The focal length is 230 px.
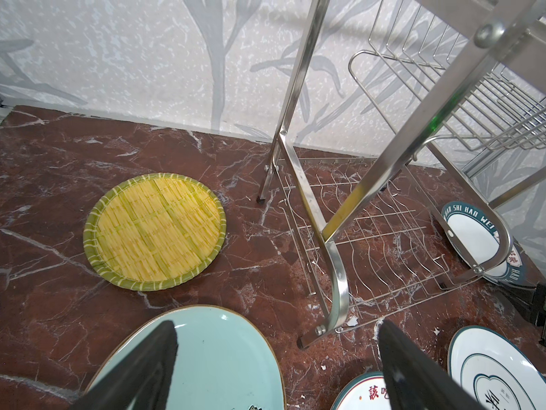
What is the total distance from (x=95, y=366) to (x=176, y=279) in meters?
0.108

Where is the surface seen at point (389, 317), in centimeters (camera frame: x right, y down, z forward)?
(19.1, 17.1, 36.9)

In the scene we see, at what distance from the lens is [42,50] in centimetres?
38.9

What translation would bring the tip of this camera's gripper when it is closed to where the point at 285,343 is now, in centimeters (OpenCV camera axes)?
(1.4, 12.3, 21.4)

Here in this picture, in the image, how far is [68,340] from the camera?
0.843 ft

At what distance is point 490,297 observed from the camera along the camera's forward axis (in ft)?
1.476

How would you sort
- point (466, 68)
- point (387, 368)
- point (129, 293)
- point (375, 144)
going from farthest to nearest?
point (375, 144)
point (129, 293)
point (466, 68)
point (387, 368)

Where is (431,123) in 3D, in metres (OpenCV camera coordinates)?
(0.088, -0.042, 0.124)

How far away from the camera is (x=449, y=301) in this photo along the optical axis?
41.9 cm

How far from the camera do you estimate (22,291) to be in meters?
0.271

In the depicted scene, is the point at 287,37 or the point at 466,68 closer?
the point at 466,68

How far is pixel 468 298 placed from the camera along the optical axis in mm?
433

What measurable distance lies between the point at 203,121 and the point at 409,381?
0.538m

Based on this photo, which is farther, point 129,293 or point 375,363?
point 375,363

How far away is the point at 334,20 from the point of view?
0.403 m

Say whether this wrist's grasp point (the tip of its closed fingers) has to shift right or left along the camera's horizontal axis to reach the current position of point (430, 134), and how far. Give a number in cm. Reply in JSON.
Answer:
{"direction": "right", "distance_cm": 9.2}

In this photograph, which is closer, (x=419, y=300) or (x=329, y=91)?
(x=419, y=300)

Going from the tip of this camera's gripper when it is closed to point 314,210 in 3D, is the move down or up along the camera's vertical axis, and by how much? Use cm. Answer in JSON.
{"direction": "up", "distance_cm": 4.5}

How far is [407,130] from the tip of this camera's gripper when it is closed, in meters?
0.128

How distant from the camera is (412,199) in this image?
564mm

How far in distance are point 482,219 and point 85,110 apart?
0.922 m

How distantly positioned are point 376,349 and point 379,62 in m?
0.500

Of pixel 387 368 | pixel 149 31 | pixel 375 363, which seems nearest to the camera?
pixel 387 368

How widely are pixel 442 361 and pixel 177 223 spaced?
1.500ft

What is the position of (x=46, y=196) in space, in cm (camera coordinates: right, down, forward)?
(-32.2, -1.2, 33.7)

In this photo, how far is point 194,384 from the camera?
0.256 m

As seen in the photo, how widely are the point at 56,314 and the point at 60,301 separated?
1.3cm
